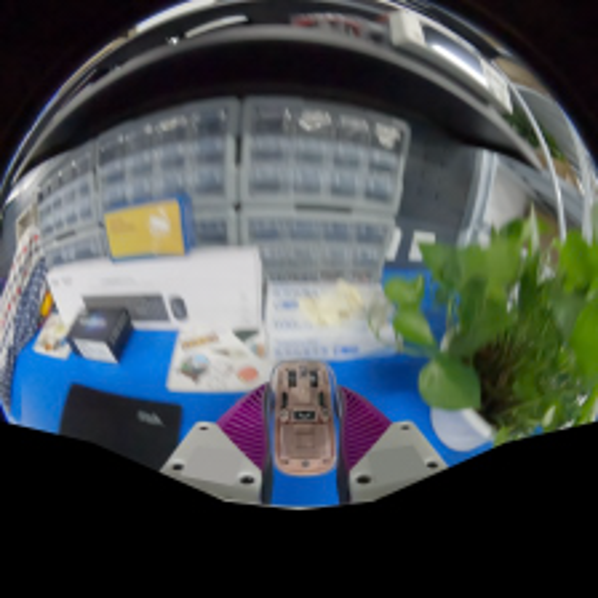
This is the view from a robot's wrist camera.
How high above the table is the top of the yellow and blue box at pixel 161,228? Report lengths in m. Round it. 0.23
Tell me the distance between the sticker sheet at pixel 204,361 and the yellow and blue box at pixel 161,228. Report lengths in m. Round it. 0.22
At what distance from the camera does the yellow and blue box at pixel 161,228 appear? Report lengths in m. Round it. 0.29
